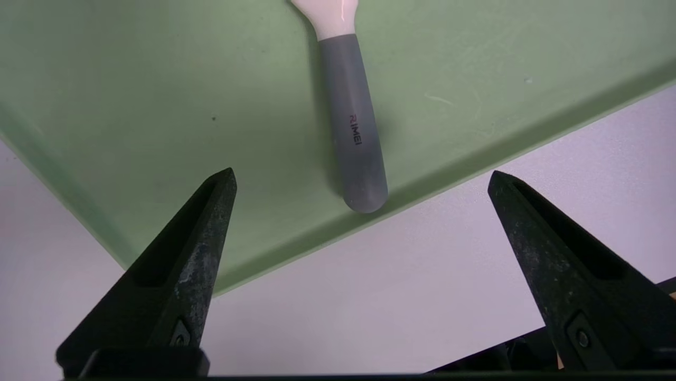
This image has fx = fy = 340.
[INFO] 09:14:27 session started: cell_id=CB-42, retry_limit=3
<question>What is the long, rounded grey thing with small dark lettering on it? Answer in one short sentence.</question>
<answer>It is the handle of a utensil.</answer>
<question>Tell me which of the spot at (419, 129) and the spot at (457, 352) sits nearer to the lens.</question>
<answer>the spot at (419, 129)</answer>
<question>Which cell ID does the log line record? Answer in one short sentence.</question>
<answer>The cell ID is CB-42.</answer>
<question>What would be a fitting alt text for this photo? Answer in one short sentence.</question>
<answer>A utensil with a grey handle rests in a green tray between two dark gripper fingers.</answer>
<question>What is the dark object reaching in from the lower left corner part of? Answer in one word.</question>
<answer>Gripper</answer>
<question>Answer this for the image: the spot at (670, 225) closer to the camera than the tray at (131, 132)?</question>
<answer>no</answer>
